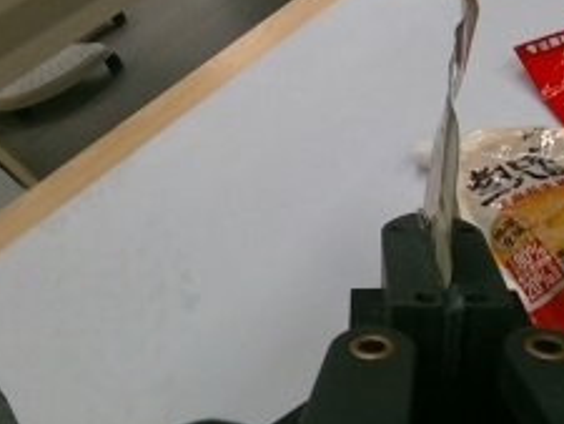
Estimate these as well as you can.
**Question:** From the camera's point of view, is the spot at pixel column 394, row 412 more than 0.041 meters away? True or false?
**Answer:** true

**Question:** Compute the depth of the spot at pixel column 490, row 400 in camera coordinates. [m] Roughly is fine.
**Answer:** 0.08 meters

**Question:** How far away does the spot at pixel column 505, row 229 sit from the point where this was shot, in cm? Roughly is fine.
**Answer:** 29 centimeters

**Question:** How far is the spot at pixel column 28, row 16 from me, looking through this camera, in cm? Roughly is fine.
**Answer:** 138 centimeters

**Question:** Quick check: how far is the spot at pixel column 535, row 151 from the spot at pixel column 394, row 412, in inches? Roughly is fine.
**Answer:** 13 inches

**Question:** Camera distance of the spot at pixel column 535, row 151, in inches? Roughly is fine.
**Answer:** 13 inches

